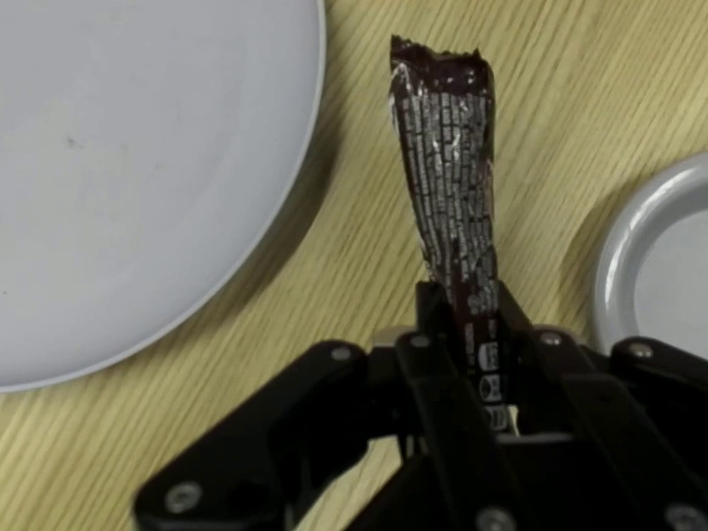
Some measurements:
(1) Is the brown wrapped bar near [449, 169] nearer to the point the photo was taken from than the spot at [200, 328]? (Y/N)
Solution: Y
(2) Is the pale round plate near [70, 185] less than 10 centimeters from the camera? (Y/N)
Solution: N
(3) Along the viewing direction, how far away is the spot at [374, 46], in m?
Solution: 0.220 meters from the camera.
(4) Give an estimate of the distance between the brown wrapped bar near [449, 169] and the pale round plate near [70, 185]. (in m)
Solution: Around 0.156 meters, point to point.
